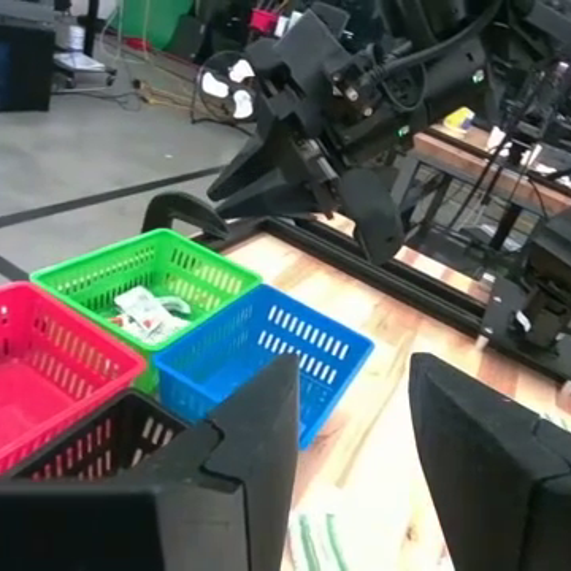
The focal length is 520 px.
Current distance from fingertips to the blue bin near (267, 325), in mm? approx. 348 millimeters
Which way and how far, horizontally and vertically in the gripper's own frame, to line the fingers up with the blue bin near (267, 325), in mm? left: 50 millimeters, down: 128 millimeters
